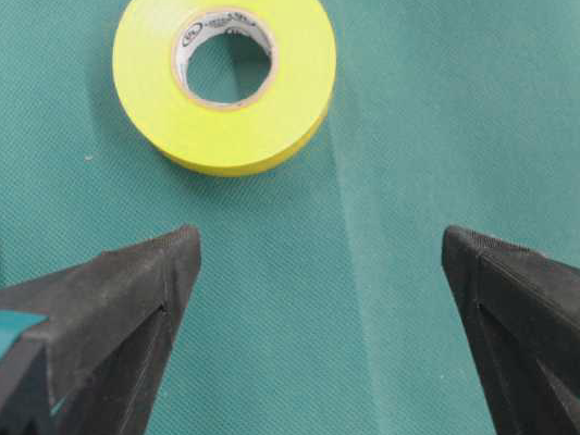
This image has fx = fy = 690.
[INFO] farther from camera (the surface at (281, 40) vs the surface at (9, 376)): surface at (281, 40)
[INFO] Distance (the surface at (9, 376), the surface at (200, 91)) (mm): 171
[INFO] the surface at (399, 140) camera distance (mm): 245
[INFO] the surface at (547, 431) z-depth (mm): 121
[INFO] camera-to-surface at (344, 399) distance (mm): 233
